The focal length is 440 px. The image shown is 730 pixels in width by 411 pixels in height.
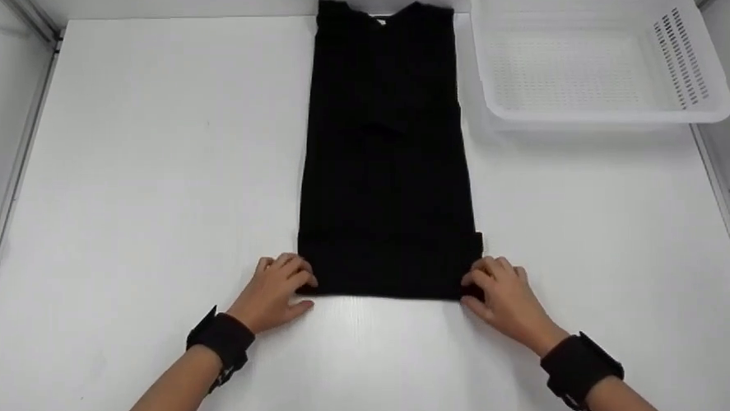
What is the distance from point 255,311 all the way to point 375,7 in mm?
586

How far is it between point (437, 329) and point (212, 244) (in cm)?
34.9

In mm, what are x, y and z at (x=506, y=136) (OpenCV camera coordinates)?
(233, -117, 752)

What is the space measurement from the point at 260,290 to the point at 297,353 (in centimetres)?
10.7

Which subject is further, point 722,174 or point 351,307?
point 722,174

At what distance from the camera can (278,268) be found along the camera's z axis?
589 millimetres

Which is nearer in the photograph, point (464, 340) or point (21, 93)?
point (464, 340)

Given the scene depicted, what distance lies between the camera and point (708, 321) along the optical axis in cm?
66.4

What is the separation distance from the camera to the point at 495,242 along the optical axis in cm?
68.1

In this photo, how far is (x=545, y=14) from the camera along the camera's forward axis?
0.777 metres

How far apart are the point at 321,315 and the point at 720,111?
631 mm

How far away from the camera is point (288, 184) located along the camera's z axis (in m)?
0.690

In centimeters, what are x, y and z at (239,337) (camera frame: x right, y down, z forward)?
(-15.1, 15.6, 52.0)

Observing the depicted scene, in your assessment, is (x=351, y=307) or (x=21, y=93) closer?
(x=351, y=307)

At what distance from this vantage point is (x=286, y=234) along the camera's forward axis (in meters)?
0.661

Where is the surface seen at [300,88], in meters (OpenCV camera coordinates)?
(-0.115, -0.206, 0.751)

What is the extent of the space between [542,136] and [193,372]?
2.074ft

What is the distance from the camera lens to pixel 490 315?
584 millimetres

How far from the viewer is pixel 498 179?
72.4 cm

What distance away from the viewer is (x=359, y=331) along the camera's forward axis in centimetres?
62.2

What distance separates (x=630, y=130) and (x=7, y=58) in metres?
1.082
